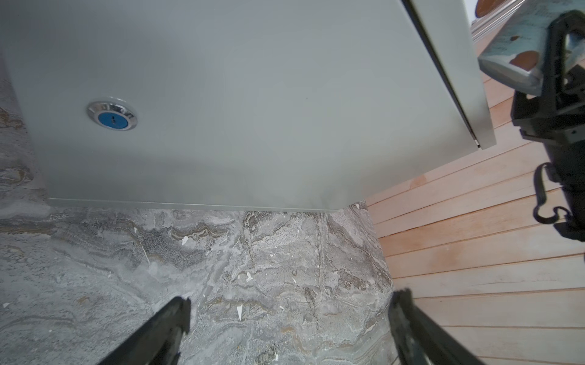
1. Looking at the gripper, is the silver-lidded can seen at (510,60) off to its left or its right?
right
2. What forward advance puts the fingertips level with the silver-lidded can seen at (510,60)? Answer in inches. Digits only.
7
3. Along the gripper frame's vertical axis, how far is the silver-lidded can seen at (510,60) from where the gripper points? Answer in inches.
4 up
